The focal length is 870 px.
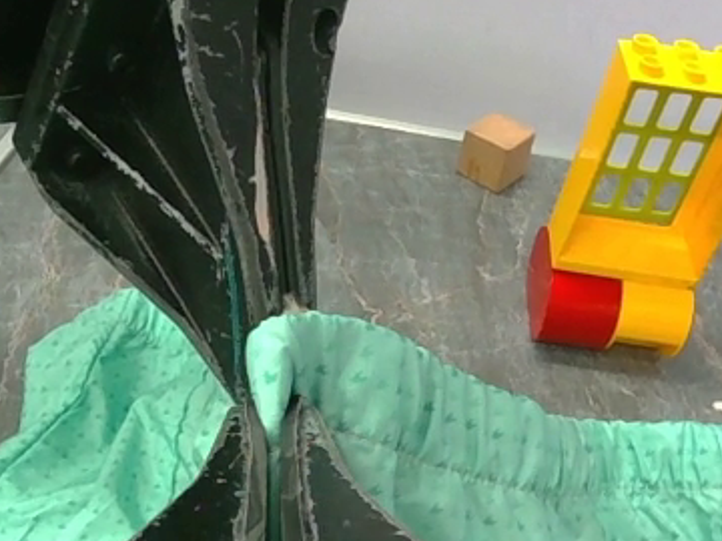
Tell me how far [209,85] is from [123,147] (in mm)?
40

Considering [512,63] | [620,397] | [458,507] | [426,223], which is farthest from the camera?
[512,63]

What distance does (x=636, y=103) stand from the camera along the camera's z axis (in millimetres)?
371

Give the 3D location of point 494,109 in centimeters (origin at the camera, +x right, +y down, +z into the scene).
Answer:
(9.1, -11.2, 62.4)

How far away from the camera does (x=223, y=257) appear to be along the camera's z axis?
0.176 m

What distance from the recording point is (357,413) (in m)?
0.154

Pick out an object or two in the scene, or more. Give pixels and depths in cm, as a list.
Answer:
- wooden cube (496, 153): 49.6 cm
- yellow block (664, 163): 37.8 cm

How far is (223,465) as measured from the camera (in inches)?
4.32

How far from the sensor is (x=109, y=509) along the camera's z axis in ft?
0.971

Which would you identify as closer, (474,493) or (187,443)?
(474,493)

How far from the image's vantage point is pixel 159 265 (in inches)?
7.46

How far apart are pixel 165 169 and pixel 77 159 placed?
0.90 inches

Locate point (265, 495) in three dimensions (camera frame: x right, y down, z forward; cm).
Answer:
(-1.1, 2.7, 10.0)

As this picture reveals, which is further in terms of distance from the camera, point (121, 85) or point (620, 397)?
point (620, 397)

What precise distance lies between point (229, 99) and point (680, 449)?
0.190 metres

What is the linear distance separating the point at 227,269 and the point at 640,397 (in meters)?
0.276

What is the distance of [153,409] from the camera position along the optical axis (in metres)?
0.321

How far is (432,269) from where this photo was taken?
0.449m
